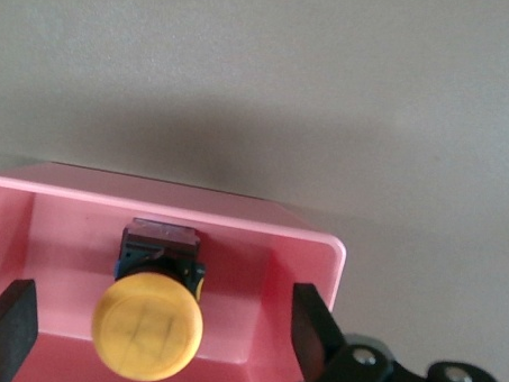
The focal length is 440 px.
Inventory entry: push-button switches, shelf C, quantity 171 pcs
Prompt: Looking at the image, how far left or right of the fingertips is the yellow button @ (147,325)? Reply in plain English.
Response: 6 millimeters to the left, more or less.

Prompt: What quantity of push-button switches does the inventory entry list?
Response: 171 pcs

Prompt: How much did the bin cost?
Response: The photo can't tell me that.

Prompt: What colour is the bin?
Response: The bin is pink.

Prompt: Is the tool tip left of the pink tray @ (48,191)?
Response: No

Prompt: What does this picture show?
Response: A bin on a plain grey surface holds a black part with a round disc-shaped end, with dark gripper fingers at the edges of the view.

